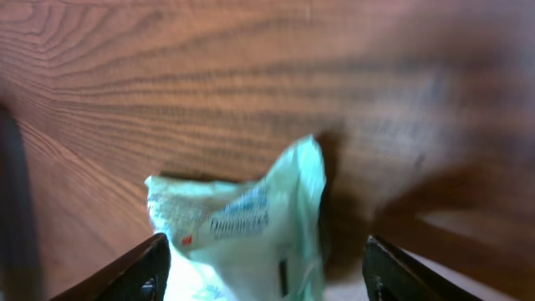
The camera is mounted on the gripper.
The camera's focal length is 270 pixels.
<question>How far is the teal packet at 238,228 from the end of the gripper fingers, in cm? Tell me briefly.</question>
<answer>The distance from the fingertips to the teal packet at 238,228 is 2.0 cm.</answer>
